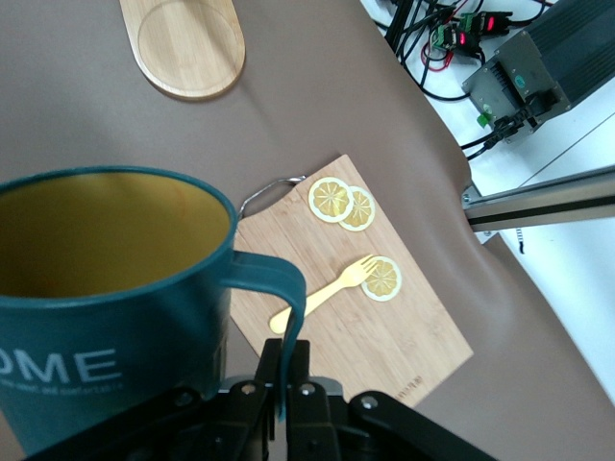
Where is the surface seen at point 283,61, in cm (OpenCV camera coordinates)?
(-3.6, -23.4, 50.2)

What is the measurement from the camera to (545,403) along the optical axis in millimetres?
558

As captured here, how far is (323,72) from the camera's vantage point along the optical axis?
0.51 meters

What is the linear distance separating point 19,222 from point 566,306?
0.70m

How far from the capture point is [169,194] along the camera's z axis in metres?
0.15

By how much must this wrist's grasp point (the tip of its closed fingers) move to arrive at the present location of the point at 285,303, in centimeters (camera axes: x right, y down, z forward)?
(-2.0, 2.4, 29.8)

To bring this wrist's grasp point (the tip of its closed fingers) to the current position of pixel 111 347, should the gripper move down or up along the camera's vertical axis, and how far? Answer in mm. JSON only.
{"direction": "up", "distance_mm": 34}

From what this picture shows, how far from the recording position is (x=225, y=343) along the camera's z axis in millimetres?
135

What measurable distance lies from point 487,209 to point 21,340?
509 millimetres

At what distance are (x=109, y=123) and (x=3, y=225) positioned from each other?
1.236 feet

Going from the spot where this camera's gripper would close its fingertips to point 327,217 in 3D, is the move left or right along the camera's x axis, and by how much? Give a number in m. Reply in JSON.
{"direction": "right", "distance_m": 0.032}

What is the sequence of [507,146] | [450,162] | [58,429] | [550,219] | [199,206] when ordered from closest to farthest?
[58,429] < [199,206] < [550,219] < [450,162] < [507,146]

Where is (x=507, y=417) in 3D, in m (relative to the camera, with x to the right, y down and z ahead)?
(0.290, 0.268, 0.542)

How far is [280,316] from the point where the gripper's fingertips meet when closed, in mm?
293

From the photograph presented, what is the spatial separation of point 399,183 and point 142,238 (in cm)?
41.7

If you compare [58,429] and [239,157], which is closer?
[58,429]

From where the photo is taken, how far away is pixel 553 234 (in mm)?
595

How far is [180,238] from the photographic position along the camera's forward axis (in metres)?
0.15

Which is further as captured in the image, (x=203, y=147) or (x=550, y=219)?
(x=203, y=147)

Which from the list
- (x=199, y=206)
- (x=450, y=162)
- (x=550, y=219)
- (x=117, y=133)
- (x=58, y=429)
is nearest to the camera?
(x=58, y=429)

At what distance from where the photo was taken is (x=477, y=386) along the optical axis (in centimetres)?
53.5

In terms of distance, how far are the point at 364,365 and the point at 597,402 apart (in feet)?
1.32

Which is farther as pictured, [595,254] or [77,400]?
[595,254]

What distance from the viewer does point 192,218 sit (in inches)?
5.79

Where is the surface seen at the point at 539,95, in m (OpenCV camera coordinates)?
(0.305, -0.185, 0.491)

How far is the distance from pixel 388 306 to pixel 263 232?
19.2 cm

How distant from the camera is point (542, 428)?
554 millimetres
